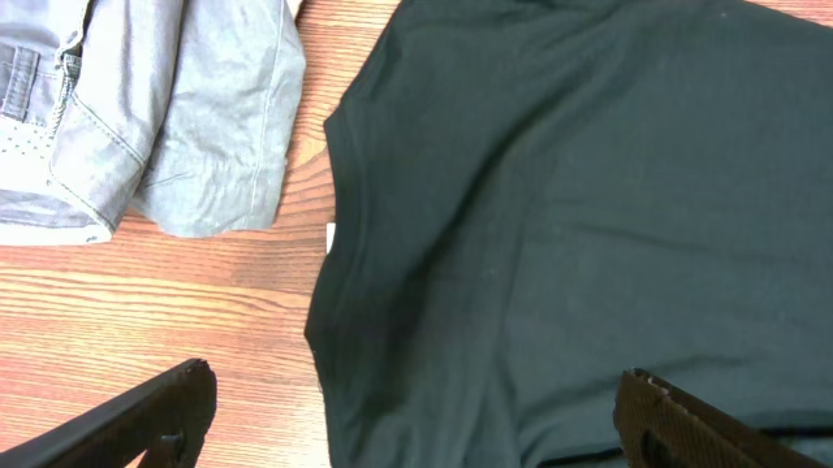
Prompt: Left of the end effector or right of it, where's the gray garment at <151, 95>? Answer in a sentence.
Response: The lateral correction needed for the gray garment at <151, 95> is to the left.

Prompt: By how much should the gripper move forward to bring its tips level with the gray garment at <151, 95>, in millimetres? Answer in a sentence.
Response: The forward offset of the gray garment at <151, 95> from the gripper's fingertips along the approach axis is 166 millimetres.

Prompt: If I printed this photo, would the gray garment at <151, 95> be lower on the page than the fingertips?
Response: No.

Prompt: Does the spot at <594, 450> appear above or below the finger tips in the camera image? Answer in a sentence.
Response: In the camera image, the spot at <594, 450> is below the finger tips.

